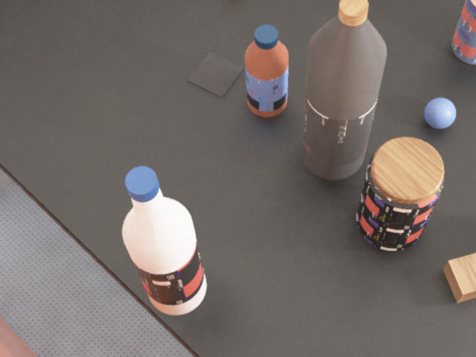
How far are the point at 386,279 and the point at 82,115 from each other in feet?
1.60

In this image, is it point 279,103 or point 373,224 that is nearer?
point 373,224

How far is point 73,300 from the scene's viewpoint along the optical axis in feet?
6.01

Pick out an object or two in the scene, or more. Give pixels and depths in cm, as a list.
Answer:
- bottle (266,73): 99.9 cm

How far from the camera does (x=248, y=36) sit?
1162mm

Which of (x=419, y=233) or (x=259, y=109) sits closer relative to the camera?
(x=419, y=233)

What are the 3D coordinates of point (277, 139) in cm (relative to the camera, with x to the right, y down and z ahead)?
(5.5, -5.5, 107.7)

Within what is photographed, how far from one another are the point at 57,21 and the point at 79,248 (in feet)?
2.71

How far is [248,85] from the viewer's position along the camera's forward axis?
1051mm

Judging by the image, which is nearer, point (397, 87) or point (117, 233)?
point (117, 233)

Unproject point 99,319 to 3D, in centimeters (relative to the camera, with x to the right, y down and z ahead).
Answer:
(-32.9, 33.4, 180.9)

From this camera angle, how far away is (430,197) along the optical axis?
2.859ft

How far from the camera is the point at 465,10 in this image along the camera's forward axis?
1.05m

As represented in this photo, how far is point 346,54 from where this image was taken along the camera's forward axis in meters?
0.82

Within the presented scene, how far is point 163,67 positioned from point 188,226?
402 mm

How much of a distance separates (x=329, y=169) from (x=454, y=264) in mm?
202

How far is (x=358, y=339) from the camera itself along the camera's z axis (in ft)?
3.09

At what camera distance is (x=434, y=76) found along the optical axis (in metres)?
1.11
